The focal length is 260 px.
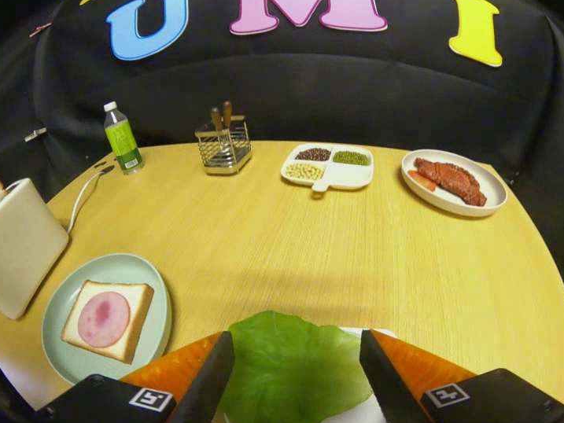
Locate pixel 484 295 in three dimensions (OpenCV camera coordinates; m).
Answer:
(0.228, 0.103, 0.209)

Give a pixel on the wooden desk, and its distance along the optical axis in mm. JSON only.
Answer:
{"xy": [293, 255], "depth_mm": 301}

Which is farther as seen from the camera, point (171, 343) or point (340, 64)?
point (340, 64)

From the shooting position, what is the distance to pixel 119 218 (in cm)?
41.0

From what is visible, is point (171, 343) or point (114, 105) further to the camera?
point (114, 105)

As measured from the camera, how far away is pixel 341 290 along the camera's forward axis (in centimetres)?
25.0

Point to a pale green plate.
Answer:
[60, 319]

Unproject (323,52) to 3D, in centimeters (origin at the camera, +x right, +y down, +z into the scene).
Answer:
(8.5, -42.4, 47.9)

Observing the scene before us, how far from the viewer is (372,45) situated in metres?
0.441

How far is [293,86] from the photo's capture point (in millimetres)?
554

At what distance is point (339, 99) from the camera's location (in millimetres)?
553

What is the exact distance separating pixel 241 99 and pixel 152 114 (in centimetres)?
29.7

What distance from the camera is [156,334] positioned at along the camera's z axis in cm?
20.9

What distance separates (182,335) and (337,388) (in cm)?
16.5

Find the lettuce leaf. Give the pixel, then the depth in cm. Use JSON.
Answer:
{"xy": [293, 377], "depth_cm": 14.3}

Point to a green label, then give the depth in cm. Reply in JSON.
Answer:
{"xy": [123, 137], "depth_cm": 51.5}

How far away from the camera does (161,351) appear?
186 mm

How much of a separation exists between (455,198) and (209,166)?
443 millimetres

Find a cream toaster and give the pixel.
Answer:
(12, 248)

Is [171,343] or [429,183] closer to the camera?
[171,343]

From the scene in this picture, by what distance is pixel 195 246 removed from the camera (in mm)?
330

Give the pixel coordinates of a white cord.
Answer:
[74, 215]

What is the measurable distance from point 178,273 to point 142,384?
0.754 feet
